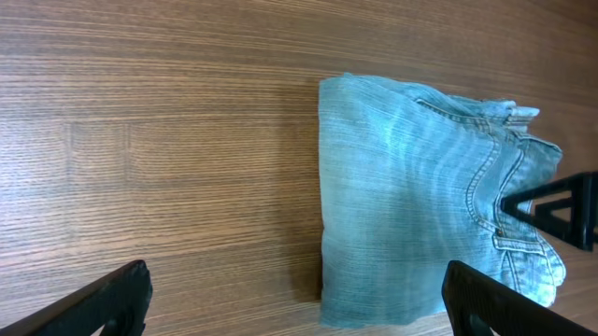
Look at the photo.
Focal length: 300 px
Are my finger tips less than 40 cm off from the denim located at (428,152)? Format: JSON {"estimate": true}
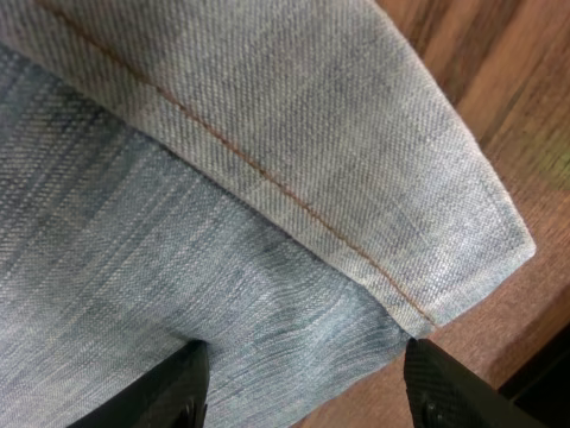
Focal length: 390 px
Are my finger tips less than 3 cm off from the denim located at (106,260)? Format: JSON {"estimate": false}
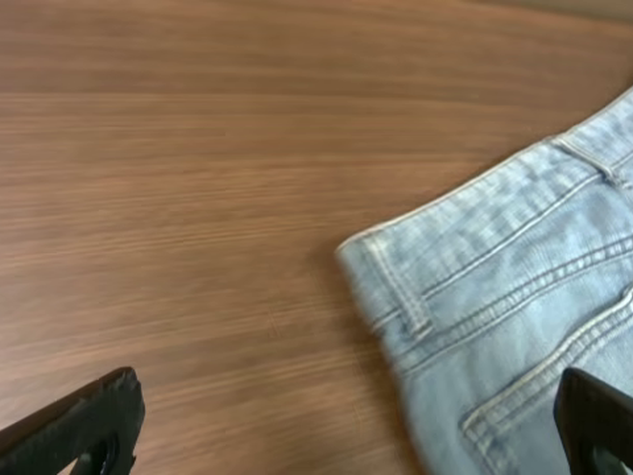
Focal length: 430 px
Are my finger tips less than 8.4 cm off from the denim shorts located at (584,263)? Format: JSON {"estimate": false}
